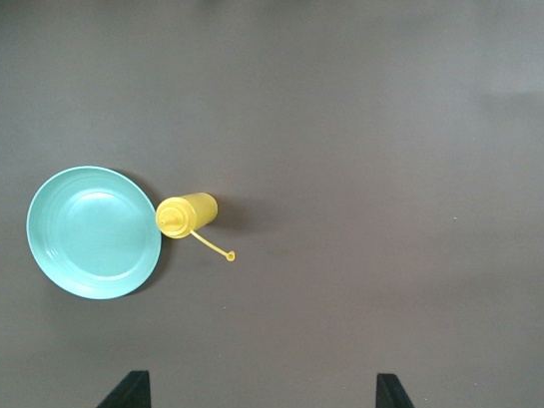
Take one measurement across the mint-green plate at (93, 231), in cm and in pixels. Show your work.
Real size ≈ 19.7 cm
Edge pixels: (94, 167), (94, 298)
Apparent size = 298 - 167 = 131 px
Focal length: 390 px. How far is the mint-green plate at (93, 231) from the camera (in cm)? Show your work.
Depth = focal length * real size / apparent size = 390 * 19.7 / 131 = 58.6 cm
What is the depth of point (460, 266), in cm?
59.5
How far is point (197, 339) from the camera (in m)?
0.619
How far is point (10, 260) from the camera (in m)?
0.599
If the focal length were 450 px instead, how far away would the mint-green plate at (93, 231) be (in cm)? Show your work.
Depth = focal length * real size / apparent size = 450 * 19.7 / 131 = 67.7 cm
